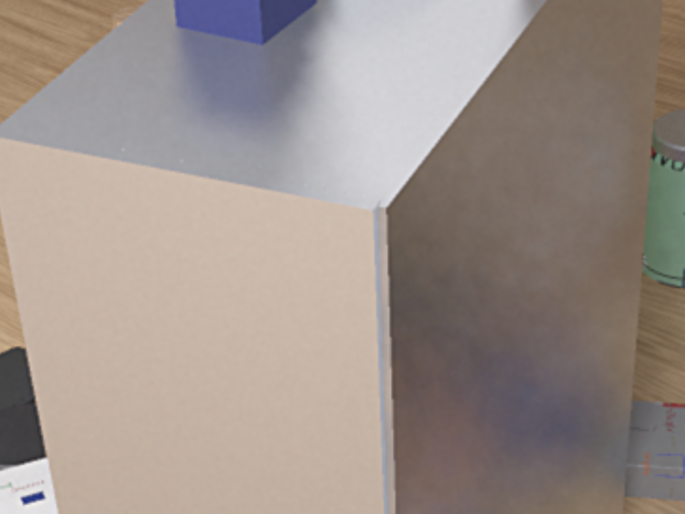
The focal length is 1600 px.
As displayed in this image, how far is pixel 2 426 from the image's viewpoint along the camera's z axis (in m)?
1.257

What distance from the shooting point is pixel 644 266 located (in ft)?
4.741

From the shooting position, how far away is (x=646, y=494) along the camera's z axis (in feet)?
3.981

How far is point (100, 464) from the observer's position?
2.437 feet
